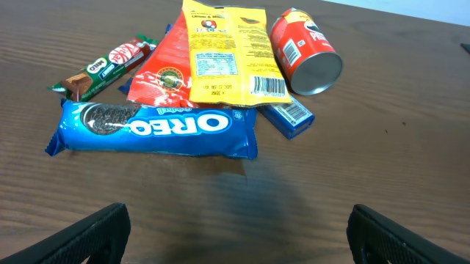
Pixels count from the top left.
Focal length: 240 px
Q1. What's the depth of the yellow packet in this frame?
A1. 26.2 centimetres.

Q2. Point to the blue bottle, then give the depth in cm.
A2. No blue bottle in view, so I can't say.

